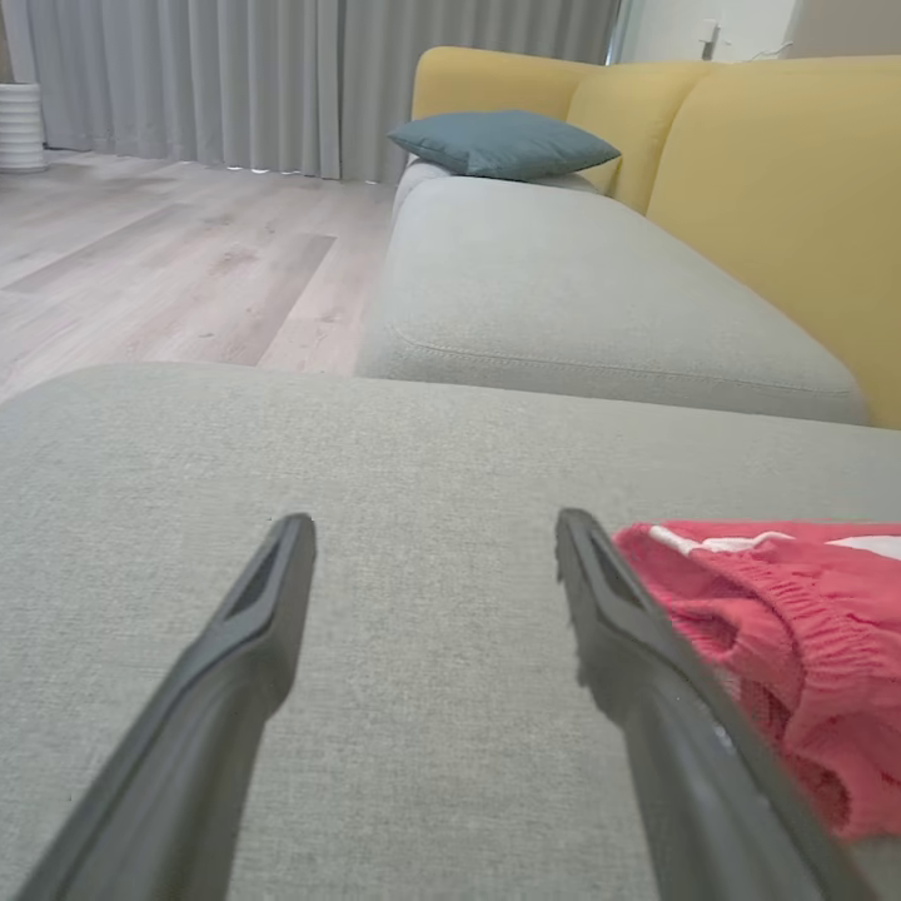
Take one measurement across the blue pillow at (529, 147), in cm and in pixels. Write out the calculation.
Physical size: about 65.8 cm
Endpoints: (388, 135), (618, 156)
Apparent size = sqrt((618 - 388)^2 + (156 - 135)^2) = 231 px
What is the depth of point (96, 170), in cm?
300.2
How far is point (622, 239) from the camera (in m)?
1.014
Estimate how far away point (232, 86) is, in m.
3.264
